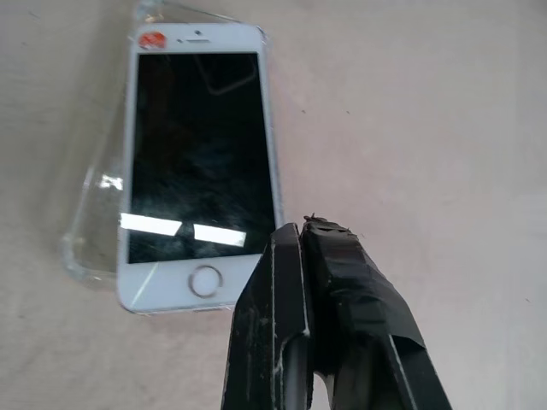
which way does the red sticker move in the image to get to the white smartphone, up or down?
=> down
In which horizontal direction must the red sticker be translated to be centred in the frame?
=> right
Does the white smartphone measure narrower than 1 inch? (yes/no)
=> no
